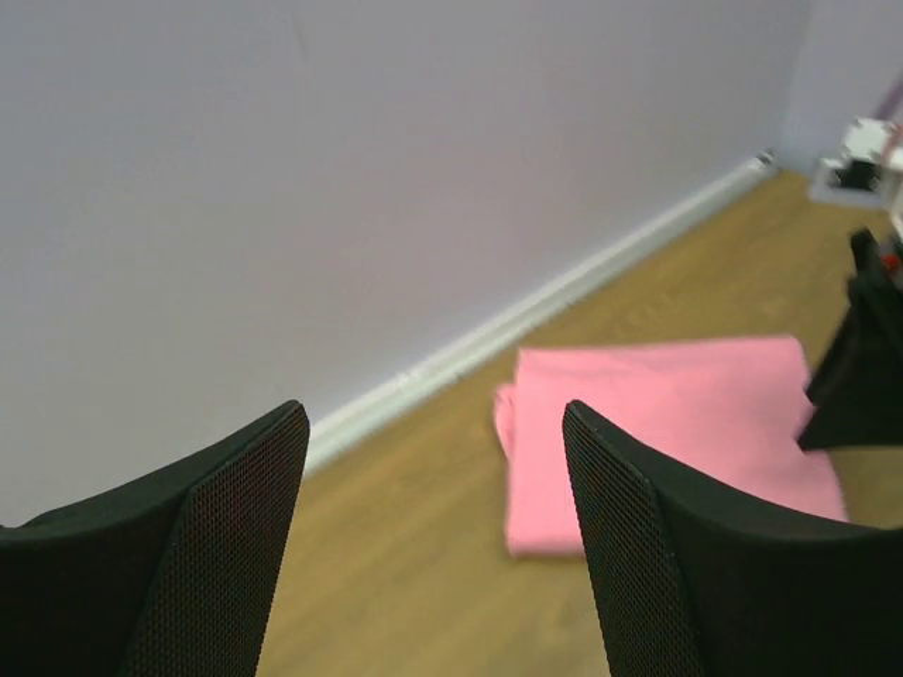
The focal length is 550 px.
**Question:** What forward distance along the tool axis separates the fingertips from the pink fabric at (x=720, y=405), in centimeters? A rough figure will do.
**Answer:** The pink fabric at (x=720, y=405) is 17 cm ahead.

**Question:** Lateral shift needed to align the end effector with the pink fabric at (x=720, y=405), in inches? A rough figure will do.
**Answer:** Maybe 9 in to the right.

